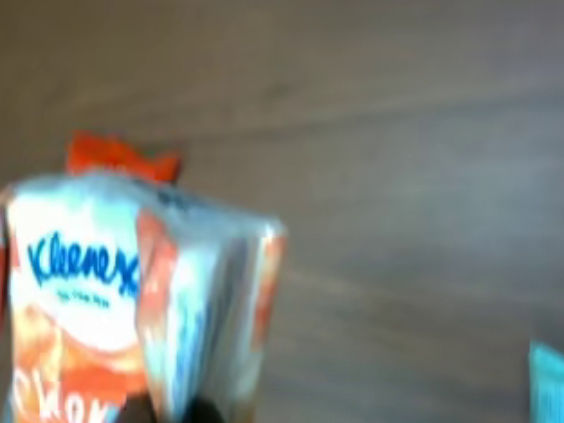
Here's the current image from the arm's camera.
Checking the Kleenex tissue pack at [127, 333] against the point at [388, 162], the one with less depth is the Kleenex tissue pack at [127, 333].
Checking the point at [543, 249] against the point at [47, 260], the one with less depth is the point at [47, 260].
Checking the point at [45, 207] against the point at [390, 344], the one with less depth is the point at [45, 207].
